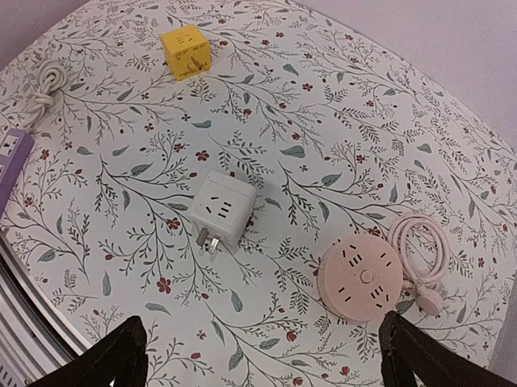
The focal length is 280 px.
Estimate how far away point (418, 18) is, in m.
0.387
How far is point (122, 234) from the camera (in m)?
0.304
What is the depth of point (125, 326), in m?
0.082
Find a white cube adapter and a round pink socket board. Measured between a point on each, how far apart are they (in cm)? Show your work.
White cube adapter: pixel (219, 209), depth ~ 26.8 cm
Round pink socket board: pixel (360, 282), depth ~ 27.9 cm
Difference across the image ~ 17.2 cm
Depth difference = 27.9 - 26.8 = 1.1 cm
Straight-line distance = sqrt(difference across the image**2 + depth difference**2) = sqrt(17.2**2 + 1.1**2) = 17.2 cm
